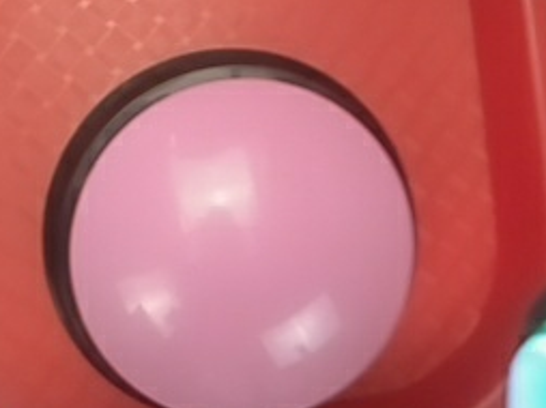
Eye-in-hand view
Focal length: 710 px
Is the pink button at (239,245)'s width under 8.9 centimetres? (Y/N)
Y
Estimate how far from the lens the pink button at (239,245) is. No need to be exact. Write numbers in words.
fourteen centimetres
